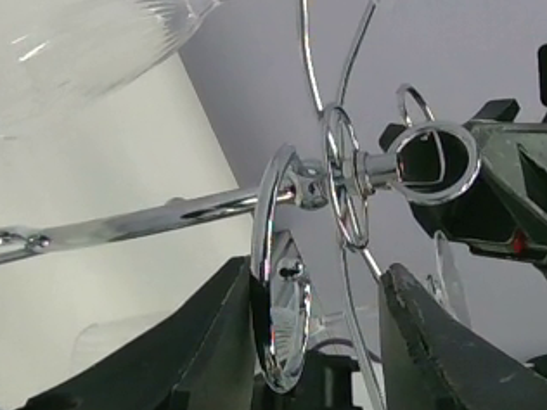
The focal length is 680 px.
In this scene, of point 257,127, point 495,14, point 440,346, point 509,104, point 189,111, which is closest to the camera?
point 440,346

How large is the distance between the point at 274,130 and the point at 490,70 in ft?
0.933

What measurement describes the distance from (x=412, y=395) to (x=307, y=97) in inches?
30.69

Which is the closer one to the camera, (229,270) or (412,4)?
(229,270)

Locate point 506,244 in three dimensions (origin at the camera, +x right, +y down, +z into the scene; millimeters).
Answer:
(122, 21, 349)

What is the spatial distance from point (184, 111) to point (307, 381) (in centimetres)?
34.5

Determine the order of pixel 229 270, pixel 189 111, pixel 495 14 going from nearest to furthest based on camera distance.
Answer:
pixel 229 270, pixel 495 14, pixel 189 111

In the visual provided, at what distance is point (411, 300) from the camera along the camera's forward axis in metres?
0.115

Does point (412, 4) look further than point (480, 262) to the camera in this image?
No

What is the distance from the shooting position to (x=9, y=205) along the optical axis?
0.531 metres

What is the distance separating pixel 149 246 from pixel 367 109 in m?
0.327

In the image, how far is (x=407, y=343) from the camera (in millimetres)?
97

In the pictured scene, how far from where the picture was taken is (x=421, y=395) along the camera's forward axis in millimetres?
82

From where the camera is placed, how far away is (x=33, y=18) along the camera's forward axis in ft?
1.972

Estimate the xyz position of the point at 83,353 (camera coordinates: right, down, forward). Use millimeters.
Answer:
(-155, 122, 565)

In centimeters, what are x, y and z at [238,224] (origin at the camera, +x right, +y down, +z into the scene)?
(-4.3, 2.3, 84.7)

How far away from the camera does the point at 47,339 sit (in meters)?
0.535

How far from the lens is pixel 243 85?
87.0 cm

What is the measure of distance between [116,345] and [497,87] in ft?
1.655

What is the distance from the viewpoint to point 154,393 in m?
0.079

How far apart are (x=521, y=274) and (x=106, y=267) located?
555 mm

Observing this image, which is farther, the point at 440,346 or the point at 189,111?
the point at 189,111

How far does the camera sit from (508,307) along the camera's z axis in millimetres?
916
